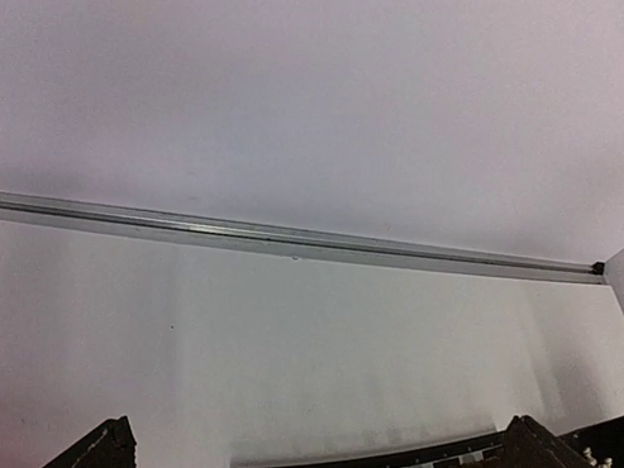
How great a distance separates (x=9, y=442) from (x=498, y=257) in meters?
0.618

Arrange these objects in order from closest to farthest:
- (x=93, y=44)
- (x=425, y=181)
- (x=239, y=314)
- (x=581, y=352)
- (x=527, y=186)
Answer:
(x=93, y=44) < (x=239, y=314) < (x=425, y=181) < (x=527, y=186) < (x=581, y=352)

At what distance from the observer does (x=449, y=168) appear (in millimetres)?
419

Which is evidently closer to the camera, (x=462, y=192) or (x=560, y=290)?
(x=462, y=192)

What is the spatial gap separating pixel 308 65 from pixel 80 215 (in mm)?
258

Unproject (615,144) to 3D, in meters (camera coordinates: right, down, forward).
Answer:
(0.362, -0.105, 0.417)

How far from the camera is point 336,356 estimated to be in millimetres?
385

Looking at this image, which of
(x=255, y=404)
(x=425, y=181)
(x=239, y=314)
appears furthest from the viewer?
(x=425, y=181)

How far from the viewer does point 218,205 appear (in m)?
0.419

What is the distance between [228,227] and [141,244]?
9.5 centimetres

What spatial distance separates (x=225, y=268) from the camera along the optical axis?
39.3 centimetres

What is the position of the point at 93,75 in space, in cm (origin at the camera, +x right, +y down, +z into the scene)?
(-16.1, -11.6, 27.3)

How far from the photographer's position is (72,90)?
11.03 inches

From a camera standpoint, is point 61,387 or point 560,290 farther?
point 560,290

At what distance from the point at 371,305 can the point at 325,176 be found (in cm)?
13.9

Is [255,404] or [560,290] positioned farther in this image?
[560,290]

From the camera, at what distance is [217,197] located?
41.0 cm

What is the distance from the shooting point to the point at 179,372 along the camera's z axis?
1.053 feet

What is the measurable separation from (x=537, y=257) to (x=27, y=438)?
0.705 m

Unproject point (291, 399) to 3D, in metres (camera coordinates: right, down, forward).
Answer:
(-0.017, 0.139, 0.344)

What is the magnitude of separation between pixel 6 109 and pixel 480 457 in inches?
20.49

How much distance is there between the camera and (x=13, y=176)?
1.110 feet

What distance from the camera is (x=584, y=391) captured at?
48.5 cm
